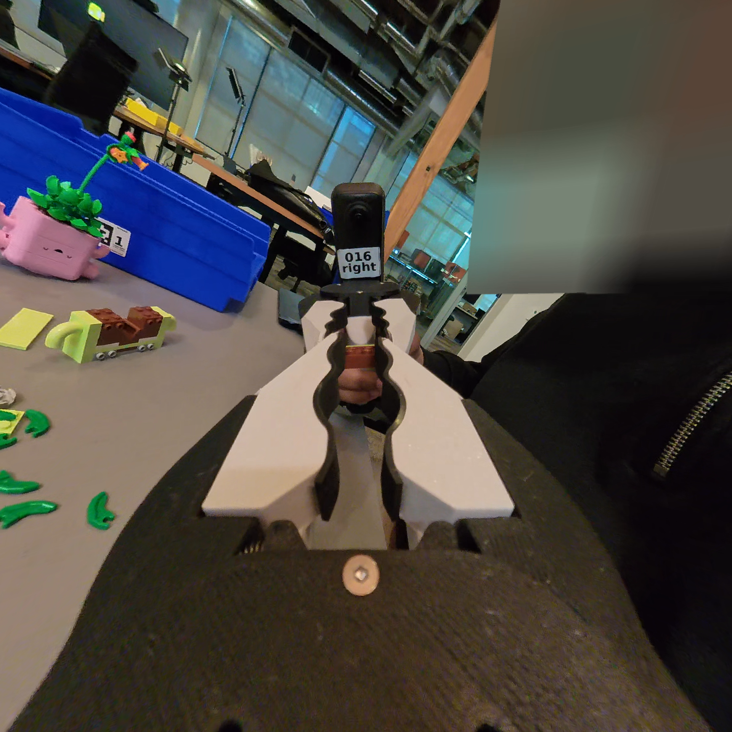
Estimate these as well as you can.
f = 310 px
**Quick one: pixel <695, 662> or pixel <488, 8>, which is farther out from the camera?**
pixel <488, 8>

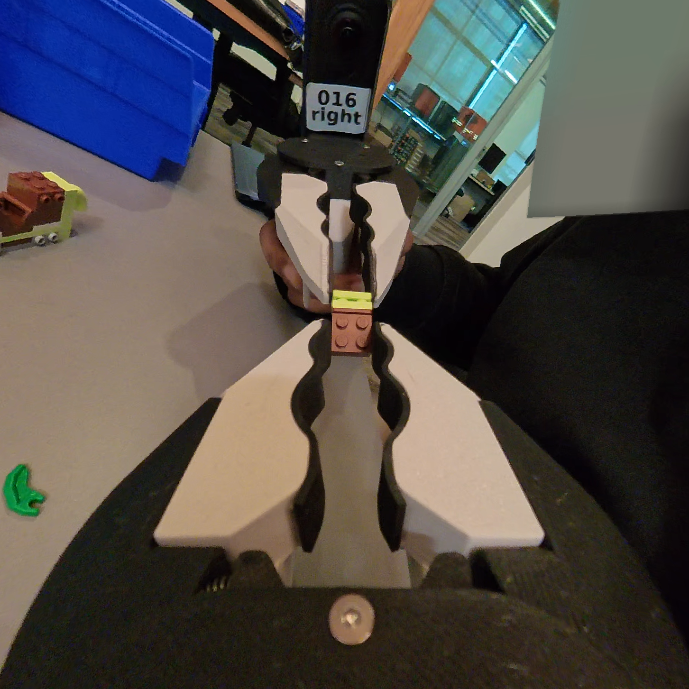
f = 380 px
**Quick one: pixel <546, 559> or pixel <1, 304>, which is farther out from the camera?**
pixel <1, 304>

